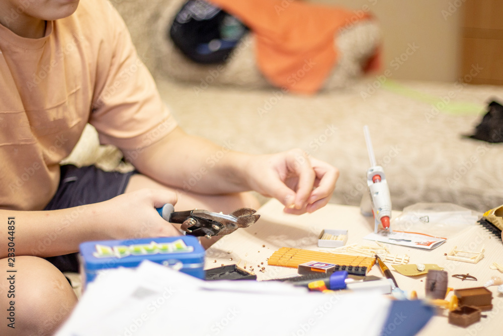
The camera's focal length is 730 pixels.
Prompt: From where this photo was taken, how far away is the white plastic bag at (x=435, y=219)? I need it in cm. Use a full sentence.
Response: The white plastic bag at (x=435, y=219) is at a depth of 137.5 cm.

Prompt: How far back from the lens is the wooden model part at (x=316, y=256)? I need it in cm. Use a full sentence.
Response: The z-distance from the camera to the wooden model part at (x=316, y=256) is 118.1 cm.

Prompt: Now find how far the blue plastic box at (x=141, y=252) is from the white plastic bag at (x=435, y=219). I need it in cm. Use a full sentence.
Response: The direct distance between the white plastic bag at (x=435, y=219) and the blue plastic box at (x=141, y=252) works out to 65.9 cm.

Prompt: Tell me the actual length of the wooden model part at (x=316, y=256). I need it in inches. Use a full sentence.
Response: The length of the wooden model part at (x=316, y=256) is about 6.6 in.

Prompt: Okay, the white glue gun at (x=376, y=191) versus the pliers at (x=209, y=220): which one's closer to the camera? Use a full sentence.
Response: Depth-wise, of the white glue gun at (x=376, y=191) and the pliers at (x=209, y=220), the nearer is the pliers.

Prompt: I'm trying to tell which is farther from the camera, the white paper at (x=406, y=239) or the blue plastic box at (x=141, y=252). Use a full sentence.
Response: Out of the white paper at (x=406, y=239) and the blue plastic box at (x=141, y=252), the one further from the camera is the white paper.

